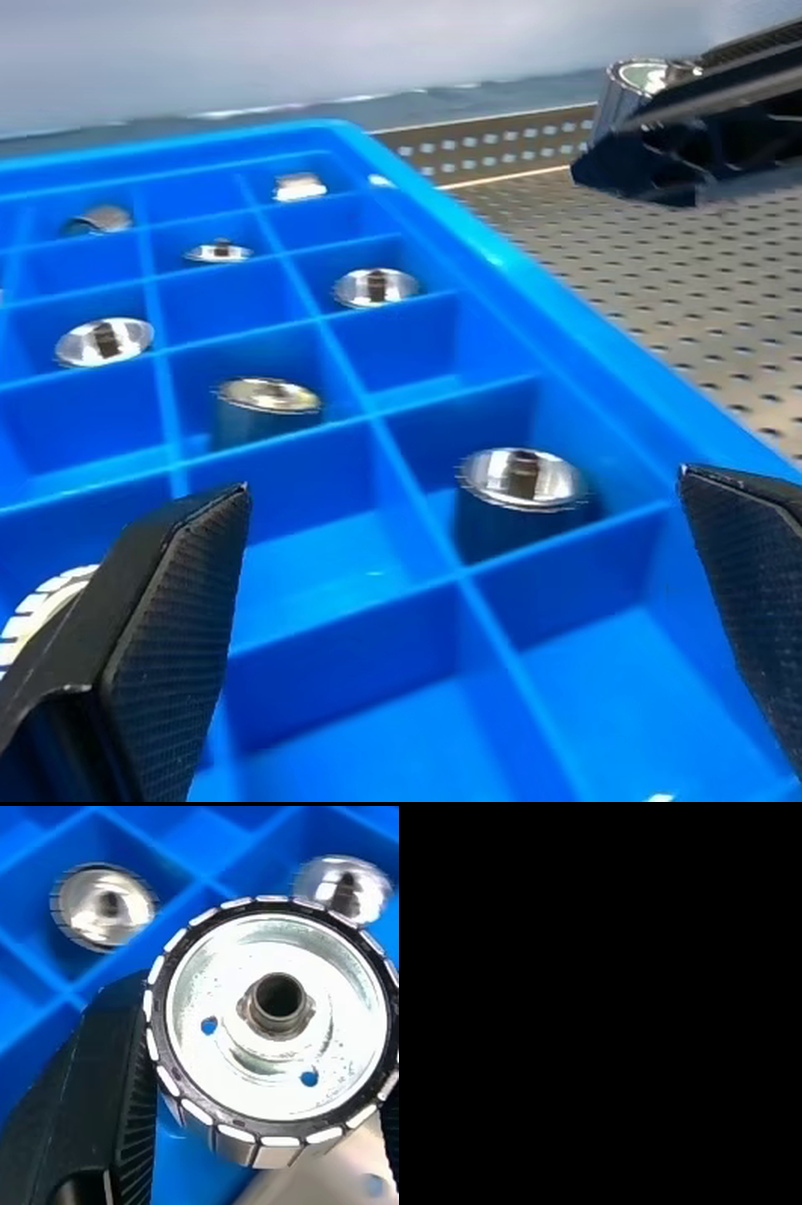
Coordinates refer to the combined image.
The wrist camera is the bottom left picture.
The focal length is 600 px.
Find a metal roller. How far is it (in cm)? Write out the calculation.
Location: (274, 1030)
Opposite edges: (171, 1110), (374, 940)
Apparent span = √((374 − 171)² + (1110 − 940)²) = 265 px
Actual span ≈ 3.7 cm
Distance from the camera = focal length × actual span / apparent span = 600 × 3.7 / 265 = 8.4 cm
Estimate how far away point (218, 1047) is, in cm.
8.1
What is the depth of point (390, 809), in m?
0.256
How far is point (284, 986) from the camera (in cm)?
8.3
